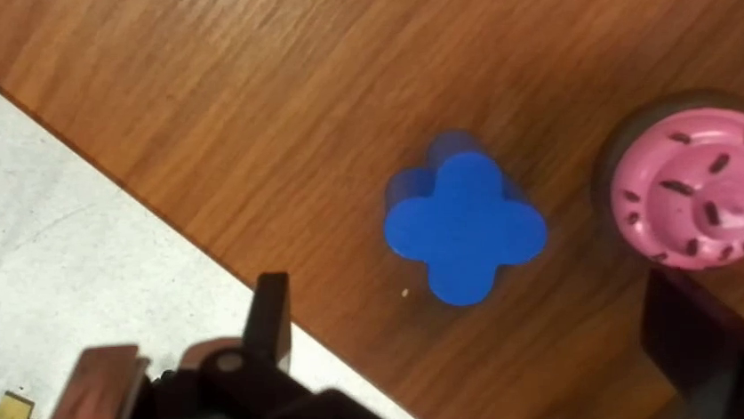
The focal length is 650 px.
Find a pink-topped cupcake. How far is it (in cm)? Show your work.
Position in the image: (704, 189)
Edges: (667, 113), (732, 262)
Size in pixels = sqrt((732 - 667)**2 + (262 - 113)**2) = 163 px
True size ~ 4.0 cm
Depth = focal length * true size / size in pixels = 650 * 4.0 / 163 = 16.0 cm
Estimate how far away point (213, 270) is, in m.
1.012
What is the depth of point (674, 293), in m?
0.146
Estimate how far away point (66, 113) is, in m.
0.213
